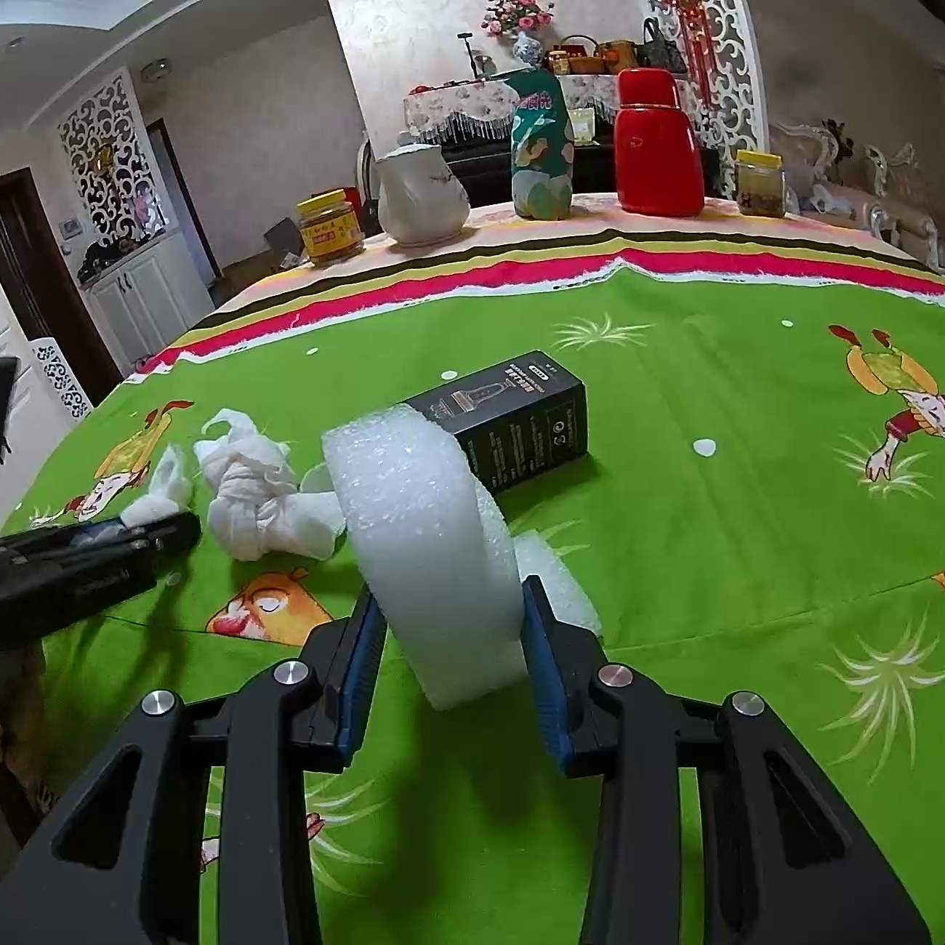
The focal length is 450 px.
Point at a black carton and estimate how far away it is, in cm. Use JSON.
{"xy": [506, 421], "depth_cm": 17.6}
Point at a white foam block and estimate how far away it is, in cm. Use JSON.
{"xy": [426, 538], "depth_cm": 9.1}
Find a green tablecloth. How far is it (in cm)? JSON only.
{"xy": [702, 552], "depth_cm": 14.7}
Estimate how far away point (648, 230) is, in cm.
44.4
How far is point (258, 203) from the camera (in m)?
3.015
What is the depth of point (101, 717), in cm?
13.8
